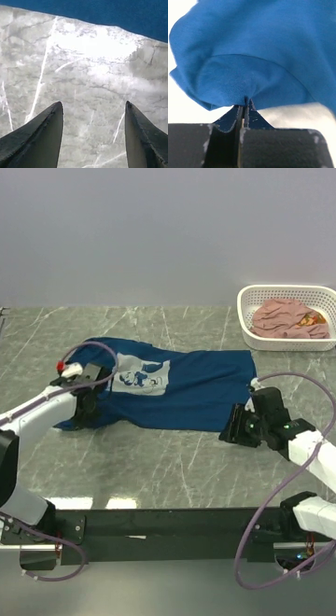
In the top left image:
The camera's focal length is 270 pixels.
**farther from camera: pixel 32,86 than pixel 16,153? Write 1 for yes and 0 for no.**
1

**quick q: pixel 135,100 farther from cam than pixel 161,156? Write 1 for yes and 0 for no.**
1

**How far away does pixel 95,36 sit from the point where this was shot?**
Roughly 184 mm.

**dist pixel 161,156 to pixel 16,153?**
42 mm

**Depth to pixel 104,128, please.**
Close to 207 mm.

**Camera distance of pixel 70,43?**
That's 196 mm.

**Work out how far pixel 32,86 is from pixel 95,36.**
That's roughly 79 mm.

